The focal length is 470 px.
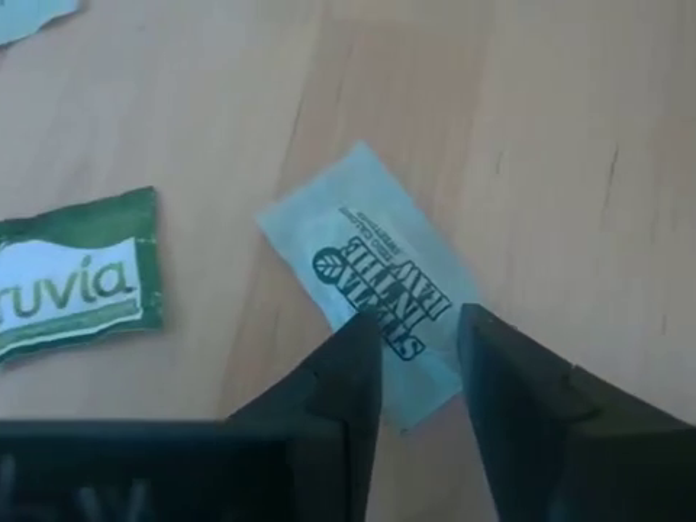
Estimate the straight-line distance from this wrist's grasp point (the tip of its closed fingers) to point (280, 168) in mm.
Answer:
54

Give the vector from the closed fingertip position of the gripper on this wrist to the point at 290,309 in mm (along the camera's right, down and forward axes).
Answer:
(-31, -7, 2)

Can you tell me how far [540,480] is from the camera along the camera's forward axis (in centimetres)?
6.5

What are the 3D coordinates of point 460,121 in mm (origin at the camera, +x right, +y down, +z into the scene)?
(28, -34, 114)

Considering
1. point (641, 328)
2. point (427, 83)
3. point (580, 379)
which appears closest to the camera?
point (580, 379)

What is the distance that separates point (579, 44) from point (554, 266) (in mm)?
57

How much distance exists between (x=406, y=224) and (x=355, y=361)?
4.3 centimetres

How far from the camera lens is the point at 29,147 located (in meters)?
0.131

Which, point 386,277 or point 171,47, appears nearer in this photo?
point 386,277

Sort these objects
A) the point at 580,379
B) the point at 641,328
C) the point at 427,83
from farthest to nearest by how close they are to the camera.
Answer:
the point at 427,83 > the point at 641,328 > the point at 580,379

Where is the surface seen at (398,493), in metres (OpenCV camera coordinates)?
(0.011, 0.049, 0.098)

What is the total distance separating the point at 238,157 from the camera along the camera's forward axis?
12.1 centimetres

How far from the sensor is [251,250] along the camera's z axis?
11.5 cm

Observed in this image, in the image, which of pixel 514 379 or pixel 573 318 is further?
pixel 573 318

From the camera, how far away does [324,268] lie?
0.360 feet

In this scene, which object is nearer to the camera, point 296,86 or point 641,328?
point 641,328

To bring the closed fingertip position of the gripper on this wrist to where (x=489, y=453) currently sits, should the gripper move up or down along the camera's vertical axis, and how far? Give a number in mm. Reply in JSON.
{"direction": "down", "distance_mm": 17}

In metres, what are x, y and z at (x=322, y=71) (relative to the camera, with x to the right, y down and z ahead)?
(-0.006, -0.049, 0.123)

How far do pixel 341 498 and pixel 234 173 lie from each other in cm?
8.5

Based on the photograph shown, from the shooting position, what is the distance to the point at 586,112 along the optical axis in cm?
10.9

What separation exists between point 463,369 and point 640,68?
0.084 meters

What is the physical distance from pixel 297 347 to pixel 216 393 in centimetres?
2.1

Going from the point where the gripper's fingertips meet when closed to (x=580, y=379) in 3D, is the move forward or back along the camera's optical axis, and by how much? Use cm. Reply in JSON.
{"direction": "back", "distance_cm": 3.9}

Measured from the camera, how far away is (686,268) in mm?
98

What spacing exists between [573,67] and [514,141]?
0.025m

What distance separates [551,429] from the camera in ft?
0.200

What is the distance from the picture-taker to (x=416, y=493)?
0.097 metres
